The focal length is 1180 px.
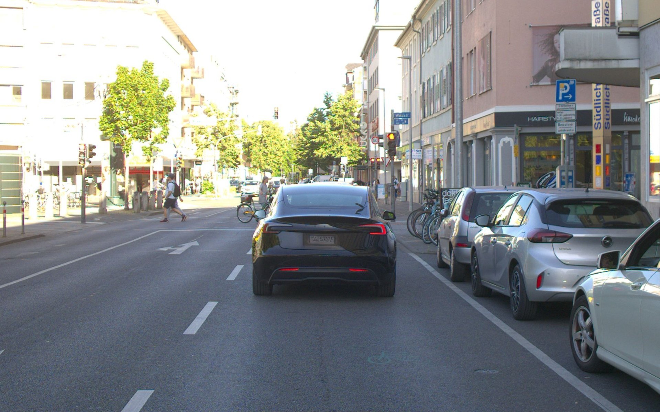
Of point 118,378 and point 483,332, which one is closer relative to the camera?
point 118,378

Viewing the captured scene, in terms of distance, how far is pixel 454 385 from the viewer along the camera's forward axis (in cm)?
887

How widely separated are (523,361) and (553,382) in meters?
0.98

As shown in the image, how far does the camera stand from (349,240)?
1429 centimetres

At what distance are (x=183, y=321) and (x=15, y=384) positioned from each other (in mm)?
3871

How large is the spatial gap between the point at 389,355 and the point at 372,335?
4.13 ft

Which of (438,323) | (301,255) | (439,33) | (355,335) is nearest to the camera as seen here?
(355,335)

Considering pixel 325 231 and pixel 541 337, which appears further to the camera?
pixel 325 231

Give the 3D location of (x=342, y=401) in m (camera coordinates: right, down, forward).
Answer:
(0.10, 1.37, 8.12)

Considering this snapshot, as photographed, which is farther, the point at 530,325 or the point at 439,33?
the point at 439,33

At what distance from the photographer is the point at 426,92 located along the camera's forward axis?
245 ft

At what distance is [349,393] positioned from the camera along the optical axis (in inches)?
334

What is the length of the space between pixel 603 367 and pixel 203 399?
314 cm

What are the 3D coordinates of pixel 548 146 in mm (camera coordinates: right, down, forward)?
(7888, -1988, 42121)

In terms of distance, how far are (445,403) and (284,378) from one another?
1525 mm

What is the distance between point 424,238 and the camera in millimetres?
28449

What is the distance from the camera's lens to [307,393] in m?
8.52

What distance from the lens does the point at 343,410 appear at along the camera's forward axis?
25.9 ft

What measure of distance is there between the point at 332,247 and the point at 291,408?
6260 mm

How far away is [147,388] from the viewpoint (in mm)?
8633

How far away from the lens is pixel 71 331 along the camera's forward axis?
11.5 m

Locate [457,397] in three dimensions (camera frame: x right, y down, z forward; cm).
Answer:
(92, 138, 835)

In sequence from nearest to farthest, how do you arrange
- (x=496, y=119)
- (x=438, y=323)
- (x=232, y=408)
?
(x=232, y=408) < (x=438, y=323) < (x=496, y=119)
